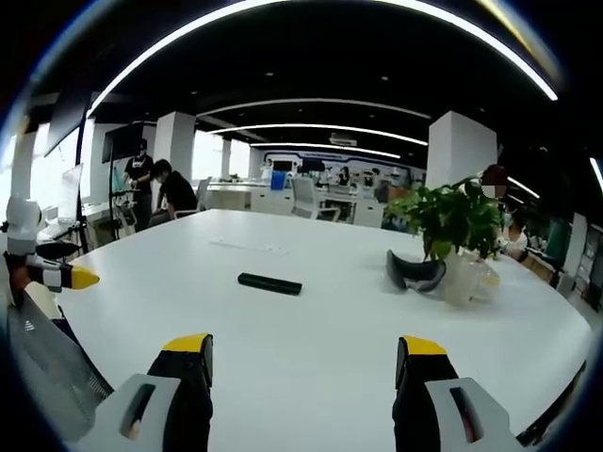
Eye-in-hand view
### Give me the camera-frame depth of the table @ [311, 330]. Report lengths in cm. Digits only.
32.0

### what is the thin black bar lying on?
the big white table

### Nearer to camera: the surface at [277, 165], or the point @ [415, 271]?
point @ [415, 271]

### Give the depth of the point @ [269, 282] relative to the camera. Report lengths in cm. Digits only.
44.1

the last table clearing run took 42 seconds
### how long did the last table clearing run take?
42 seconds

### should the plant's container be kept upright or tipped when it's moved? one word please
upright

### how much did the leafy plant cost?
can't tell from the photo

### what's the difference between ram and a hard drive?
ram holds data temporarily while the computer is running, while a hard drive keeps it even when the power is off.

